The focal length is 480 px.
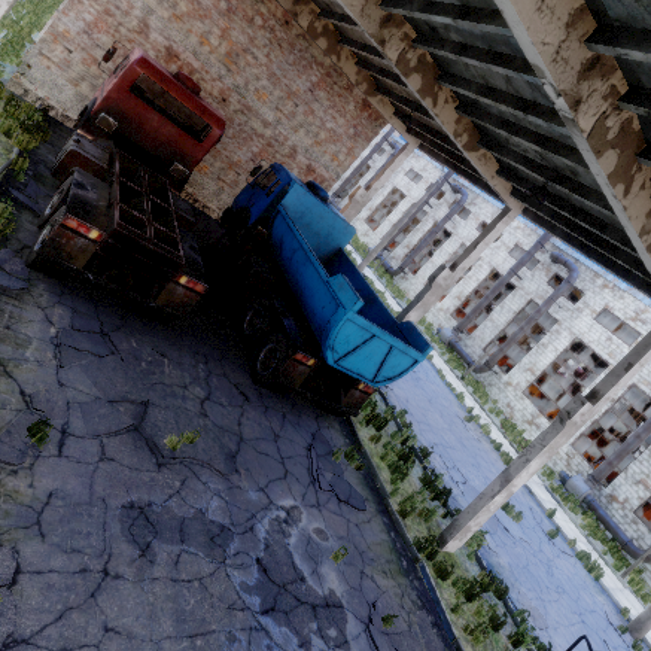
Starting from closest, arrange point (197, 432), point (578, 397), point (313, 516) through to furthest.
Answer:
point (197, 432)
point (313, 516)
point (578, 397)

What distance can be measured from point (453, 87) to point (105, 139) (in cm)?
911

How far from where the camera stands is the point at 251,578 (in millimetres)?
7339

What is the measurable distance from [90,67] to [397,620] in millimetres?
17037

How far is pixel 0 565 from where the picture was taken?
5388 mm

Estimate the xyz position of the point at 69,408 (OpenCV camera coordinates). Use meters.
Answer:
(-3.55, 1.11, 7.44)

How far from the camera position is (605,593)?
17370 mm

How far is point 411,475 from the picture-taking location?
44.8ft

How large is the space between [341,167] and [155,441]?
14977mm

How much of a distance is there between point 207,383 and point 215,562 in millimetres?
3846

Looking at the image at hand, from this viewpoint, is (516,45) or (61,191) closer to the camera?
(516,45)

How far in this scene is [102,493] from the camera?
267 inches

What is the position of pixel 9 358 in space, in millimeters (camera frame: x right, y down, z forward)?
(-4367, 390, 7408)

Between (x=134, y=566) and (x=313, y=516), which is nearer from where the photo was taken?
(x=134, y=566)

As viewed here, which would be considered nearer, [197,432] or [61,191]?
[197,432]

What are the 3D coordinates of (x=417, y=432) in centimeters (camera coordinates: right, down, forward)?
(328, 361, 1670)

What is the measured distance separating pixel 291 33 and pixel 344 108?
338 cm

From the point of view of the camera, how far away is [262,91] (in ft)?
55.9

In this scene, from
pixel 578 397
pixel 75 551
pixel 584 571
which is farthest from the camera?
pixel 584 571

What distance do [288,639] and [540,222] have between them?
1211 cm

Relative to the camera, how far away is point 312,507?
375 inches

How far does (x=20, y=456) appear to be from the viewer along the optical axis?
250 inches

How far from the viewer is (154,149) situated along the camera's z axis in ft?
44.7
